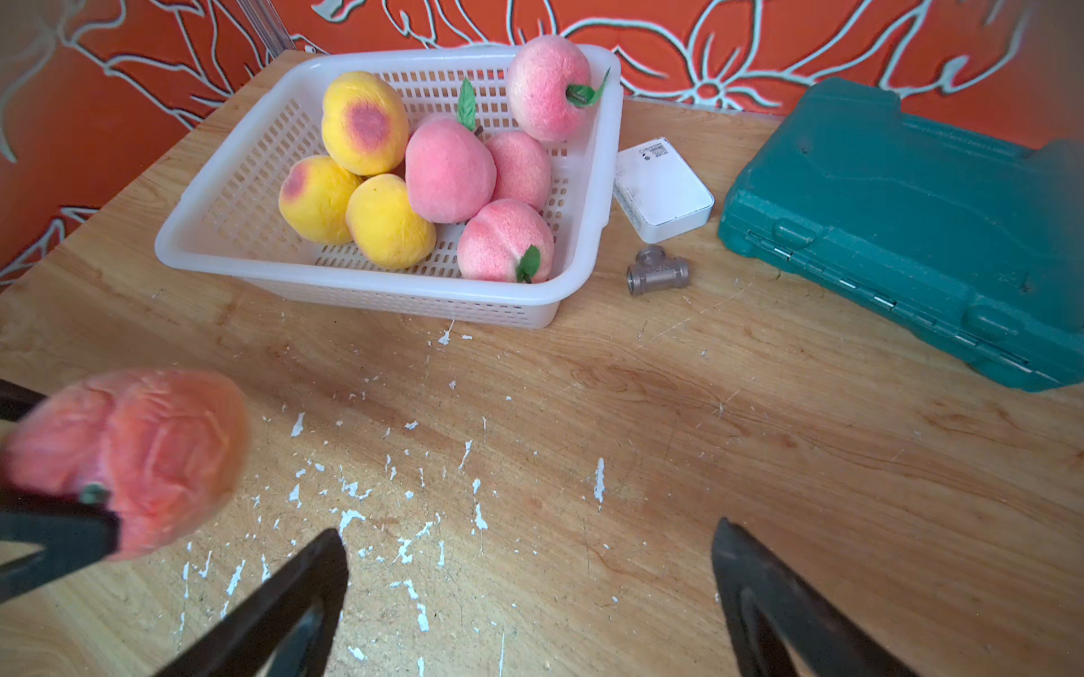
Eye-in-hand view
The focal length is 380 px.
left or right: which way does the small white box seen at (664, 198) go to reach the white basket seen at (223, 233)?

left

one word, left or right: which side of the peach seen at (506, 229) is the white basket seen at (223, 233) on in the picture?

left

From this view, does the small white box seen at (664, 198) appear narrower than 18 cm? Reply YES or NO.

YES

